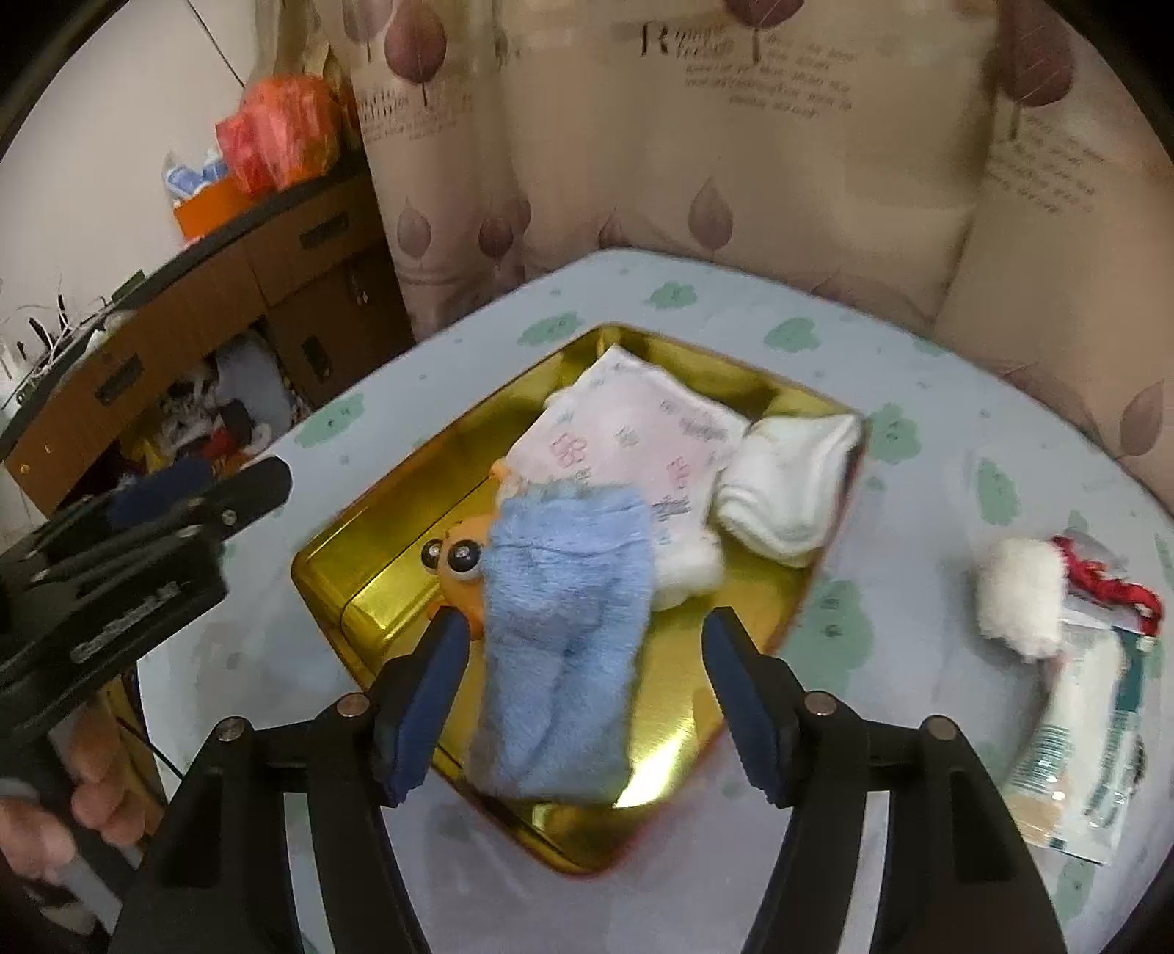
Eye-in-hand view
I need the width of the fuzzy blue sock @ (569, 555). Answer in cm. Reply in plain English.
The width across the fuzzy blue sock @ (569, 555) works out to 5.0 centimetres.
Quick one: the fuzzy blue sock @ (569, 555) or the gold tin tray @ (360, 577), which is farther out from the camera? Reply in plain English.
For the gold tin tray @ (360, 577) versus the fuzzy blue sock @ (569, 555), the deeper object is the gold tin tray.
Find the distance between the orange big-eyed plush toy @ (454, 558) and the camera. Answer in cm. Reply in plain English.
In this image, the depth of the orange big-eyed plush toy @ (454, 558) is roughly 16.5 centimetres.
